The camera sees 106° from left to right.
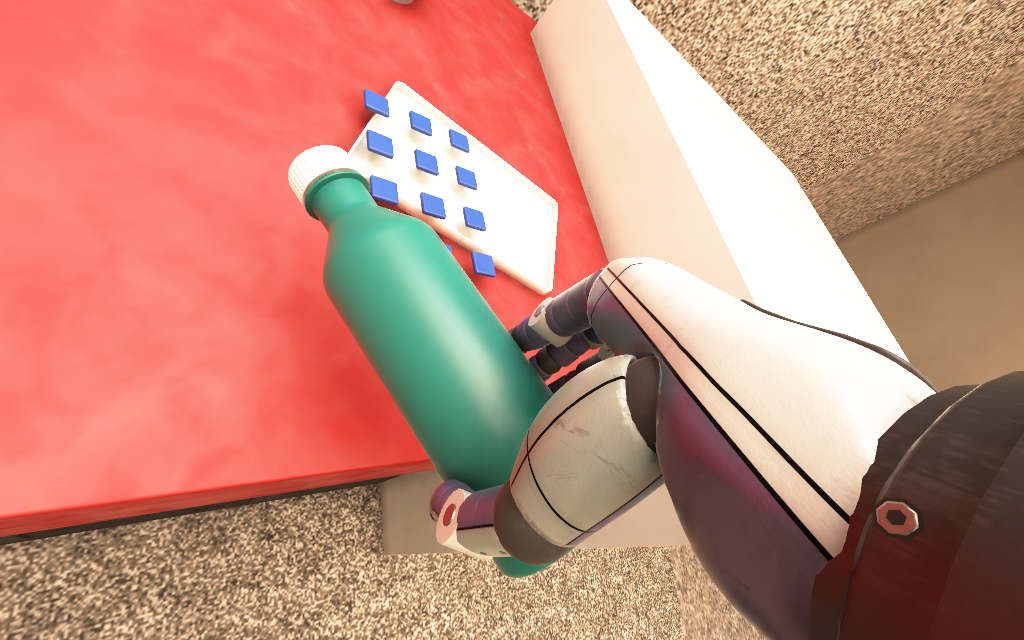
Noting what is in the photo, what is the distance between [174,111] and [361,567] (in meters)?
1.016

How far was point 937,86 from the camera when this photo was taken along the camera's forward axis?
134.3cm

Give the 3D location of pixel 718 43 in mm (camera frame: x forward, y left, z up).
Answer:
(1039, -550, 736)

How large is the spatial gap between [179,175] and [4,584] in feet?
2.950

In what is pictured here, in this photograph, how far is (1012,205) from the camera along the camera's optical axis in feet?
6.054

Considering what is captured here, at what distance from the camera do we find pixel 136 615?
0.702 m

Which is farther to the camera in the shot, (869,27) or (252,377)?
(869,27)

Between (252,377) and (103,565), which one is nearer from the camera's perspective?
(252,377)

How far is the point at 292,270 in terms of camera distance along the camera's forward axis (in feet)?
0.841

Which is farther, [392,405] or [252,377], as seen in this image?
[392,405]

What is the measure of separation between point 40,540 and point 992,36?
265.5cm

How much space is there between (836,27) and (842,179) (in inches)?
36.74

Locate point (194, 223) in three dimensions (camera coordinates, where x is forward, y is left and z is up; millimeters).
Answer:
(232, 189, 57)

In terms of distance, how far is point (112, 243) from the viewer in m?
0.203

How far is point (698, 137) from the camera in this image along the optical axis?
22.16 inches

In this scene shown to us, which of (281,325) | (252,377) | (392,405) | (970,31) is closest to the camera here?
(252,377)

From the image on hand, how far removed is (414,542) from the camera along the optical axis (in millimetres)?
868

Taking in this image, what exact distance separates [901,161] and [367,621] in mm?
2610

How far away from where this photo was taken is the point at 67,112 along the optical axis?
216 mm

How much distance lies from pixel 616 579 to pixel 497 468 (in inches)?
62.09

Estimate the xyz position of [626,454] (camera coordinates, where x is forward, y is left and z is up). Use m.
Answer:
(0.078, -0.023, -0.027)

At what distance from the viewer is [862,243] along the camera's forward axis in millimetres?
2251

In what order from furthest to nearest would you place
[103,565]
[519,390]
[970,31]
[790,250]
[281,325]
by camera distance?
[970,31] → [103,565] → [790,250] → [281,325] → [519,390]
